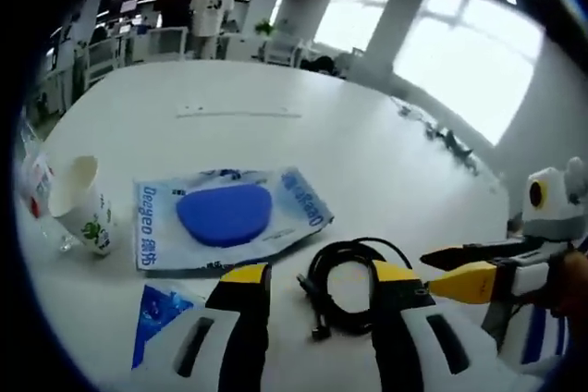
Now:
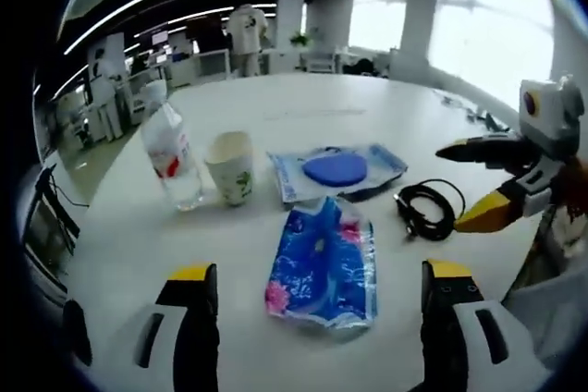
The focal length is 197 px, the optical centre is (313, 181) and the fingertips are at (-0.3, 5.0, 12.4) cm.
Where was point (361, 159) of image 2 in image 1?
[266, 197]
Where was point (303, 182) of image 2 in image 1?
[172, 235]
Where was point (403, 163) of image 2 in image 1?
[327, 209]
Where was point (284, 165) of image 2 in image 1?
[152, 201]
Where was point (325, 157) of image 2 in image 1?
[216, 189]
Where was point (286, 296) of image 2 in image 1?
out of view
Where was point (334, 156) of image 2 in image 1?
[228, 188]
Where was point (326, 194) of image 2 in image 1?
[197, 263]
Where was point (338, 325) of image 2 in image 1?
out of view
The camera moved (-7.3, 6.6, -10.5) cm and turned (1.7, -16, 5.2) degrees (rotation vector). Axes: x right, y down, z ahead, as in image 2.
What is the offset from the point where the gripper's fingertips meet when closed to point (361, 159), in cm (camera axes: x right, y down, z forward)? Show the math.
Same point in image 1: (266, 197)
Lens distortion: small
Corrected for the turn = (266, 197) rotated by (-1.7, 16, -5.2) degrees = (324, 204)
Disparity in y = 204 − 159 = 45 px
Pixels from centre = 204 − 181 = 23 px
Depth = (focal length × move down − pixels from centre × move ahead) / disparity = (197 × 6.6 − 23 × (-10.5)) / 45 = (1300.2 − (-241.5)) / 45 = 1541.7 / 45 = 34.3 cm
Right of the camera ≈ 8.5 cm
Down from the camera ≈ -3.9 cm
From the fingertips = (right, down, depth) − fingertips = (8.5, -3.9, 34.3) − (-0.3, 5.0, 12.4) = (8.8, -8.9, 21.9) cm
Between the fingers? no
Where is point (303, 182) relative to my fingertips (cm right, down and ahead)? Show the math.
Same point in image 1: (172, 235)
Lens distortion: too large to triangulate
Depth ≈ 28.8 cm
Right of the camera = (x − centre x) × depth / focal length = (303 − 313) × 28.8 / 197 = -1.5 cm
Down from the camera = (y − centre y) × depth / focal length = (182 − 181) × 28.8 / 197 = 0.1 cm
From the fingertips = (right, down, depth) − fingertips = (-1.5, 0.1, 28.8) − (-0.3, 5.0, 12.4) = (-1.2, -4.9, 16.4) cm
Between the fingers? no
